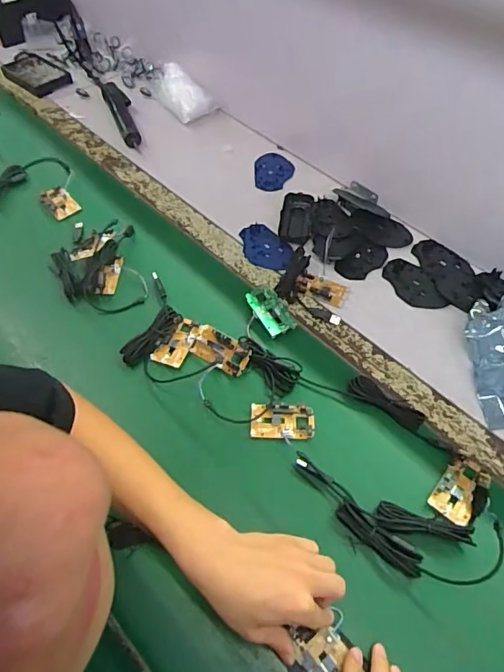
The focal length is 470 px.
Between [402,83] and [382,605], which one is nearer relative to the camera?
[382,605]

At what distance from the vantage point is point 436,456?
1.845 ft

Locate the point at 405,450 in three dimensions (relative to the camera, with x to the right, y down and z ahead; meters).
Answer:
(0.187, 0.139, 0.573)

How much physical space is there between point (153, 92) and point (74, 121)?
0.623 feet

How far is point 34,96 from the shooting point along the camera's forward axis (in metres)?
1.08

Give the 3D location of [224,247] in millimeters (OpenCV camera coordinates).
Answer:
(-46, -145, 770)

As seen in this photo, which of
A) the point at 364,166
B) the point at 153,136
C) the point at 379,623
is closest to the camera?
the point at 379,623

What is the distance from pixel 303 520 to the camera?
527mm

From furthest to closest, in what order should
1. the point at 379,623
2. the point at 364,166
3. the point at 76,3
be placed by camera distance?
the point at 76,3
the point at 364,166
the point at 379,623

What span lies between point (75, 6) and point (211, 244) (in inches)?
37.29

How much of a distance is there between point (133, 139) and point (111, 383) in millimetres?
525

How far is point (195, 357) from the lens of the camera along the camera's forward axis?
648 mm

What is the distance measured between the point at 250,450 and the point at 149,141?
704mm

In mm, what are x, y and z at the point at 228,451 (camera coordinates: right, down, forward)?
(-29, 144, 583)

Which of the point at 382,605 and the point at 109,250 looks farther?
the point at 109,250

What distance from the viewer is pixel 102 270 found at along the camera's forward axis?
71.7cm

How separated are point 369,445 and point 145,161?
0.70 metres

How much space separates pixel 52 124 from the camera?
1.00m

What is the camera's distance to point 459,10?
583 millimetres

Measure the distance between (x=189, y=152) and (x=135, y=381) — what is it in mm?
535

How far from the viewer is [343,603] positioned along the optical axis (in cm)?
47.6

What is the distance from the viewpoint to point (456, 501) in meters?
0.53

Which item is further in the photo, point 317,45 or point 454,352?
point 317,45
